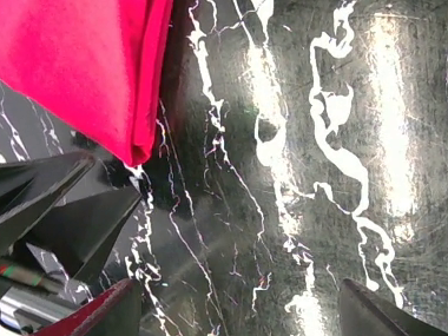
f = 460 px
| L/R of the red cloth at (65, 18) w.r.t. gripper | left |
